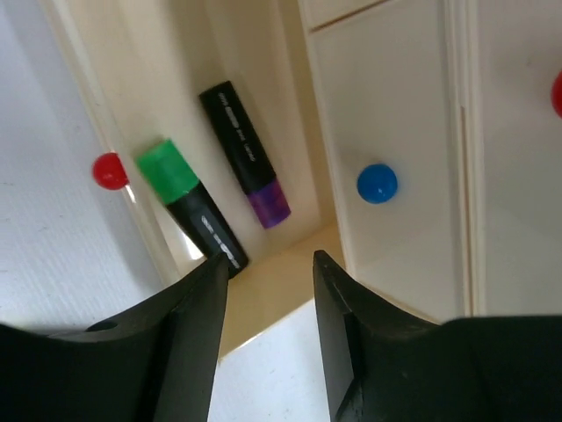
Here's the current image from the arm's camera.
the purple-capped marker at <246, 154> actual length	10 cm
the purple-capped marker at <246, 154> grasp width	3 cm
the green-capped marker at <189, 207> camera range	22 cm
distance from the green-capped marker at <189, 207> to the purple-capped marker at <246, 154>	5 cm
